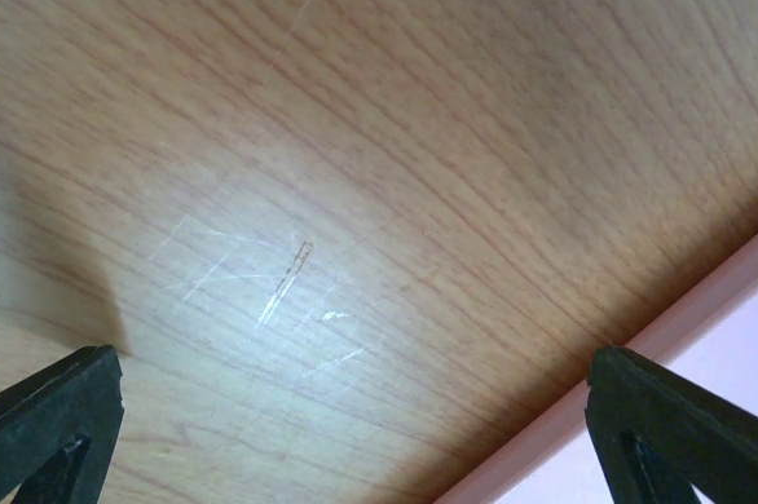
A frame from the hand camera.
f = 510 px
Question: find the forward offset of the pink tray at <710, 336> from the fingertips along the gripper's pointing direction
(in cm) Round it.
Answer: The forward offset of the pink tray at <710, 336> from the gripper's fingertips along the gripper's pointing direction is 2 cm.

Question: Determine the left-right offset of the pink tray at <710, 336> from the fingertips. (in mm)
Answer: The lateral offset of the pink tray at <710, 336> from the gripper fingertips is 82 mm to the right.

